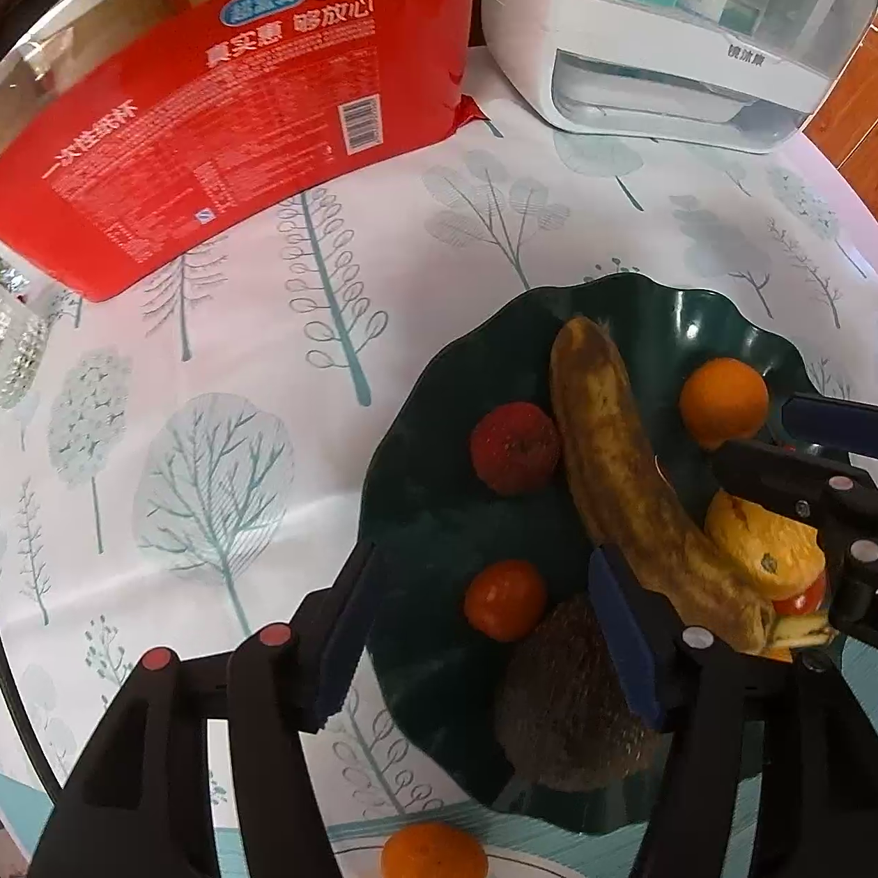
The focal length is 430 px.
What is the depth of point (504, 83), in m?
0.245
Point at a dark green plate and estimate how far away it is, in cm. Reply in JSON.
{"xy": [439, 527], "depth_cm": 15.6}
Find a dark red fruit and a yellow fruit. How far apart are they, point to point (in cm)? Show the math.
Dark red fruit: pixel (516, 445), depth: about 14.8 cm
Yellow fruit: pixel (775, 549), depth: about 12.1 cm
Difference across the image: about 9.8 cm
Depth difference = 14.8 - 12.1 = 2.7 cm
Total distance = sqrt(difference across the image^2 + depth difference^2) = sqrt(9.8^2 + 2.7^2) = 10.2 cm
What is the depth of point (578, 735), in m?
0.102
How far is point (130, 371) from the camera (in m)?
0.179
